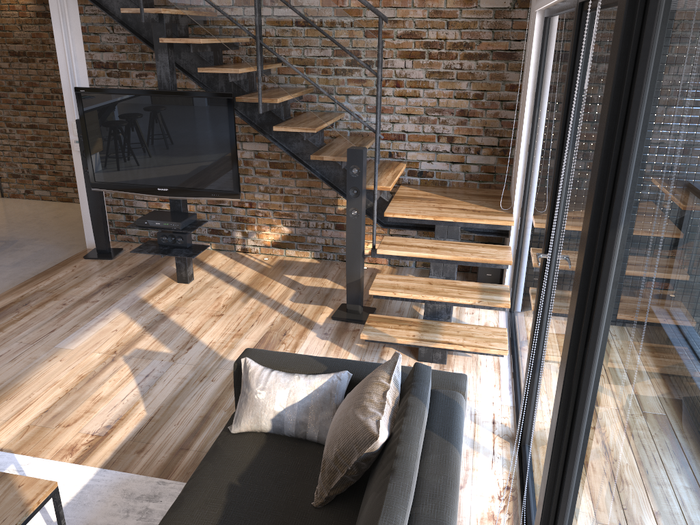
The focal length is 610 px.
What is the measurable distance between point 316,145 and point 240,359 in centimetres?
236

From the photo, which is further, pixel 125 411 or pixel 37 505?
pixel 125 411

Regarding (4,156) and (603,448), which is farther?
(4,156)

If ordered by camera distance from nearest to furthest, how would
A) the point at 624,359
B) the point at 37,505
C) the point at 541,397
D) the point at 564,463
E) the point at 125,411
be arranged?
the point at 624,359 → the point at 564,463 → the point at 37,505 → the point at 541,397 → the point at 125,411

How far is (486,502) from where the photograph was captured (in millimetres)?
2651

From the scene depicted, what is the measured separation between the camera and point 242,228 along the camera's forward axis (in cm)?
550

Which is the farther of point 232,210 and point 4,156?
point 4,156

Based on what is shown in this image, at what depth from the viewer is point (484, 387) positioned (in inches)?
138

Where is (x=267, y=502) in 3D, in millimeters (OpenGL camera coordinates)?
(-287, -802, -2112)

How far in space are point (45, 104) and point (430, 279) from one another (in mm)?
5826

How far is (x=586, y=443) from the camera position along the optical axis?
1609 millimetres

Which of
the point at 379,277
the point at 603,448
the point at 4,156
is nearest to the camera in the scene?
the point at 603,448

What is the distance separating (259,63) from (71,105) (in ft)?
7.99

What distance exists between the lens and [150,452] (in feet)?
9.62

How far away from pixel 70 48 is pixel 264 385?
4.21 m

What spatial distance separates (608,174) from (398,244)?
2685 millimetres

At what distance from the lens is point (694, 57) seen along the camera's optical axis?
3.42ft

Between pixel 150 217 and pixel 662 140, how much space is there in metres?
3.93

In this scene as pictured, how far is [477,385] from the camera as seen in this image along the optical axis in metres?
3.53

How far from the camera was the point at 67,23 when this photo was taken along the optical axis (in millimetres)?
5141

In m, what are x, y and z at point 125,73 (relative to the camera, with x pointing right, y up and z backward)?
(-1.93, 1.70, -5.21)

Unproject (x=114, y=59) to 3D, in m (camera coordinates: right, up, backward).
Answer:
(-2.01, 1.82, -5.18)

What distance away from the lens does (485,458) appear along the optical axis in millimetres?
2924
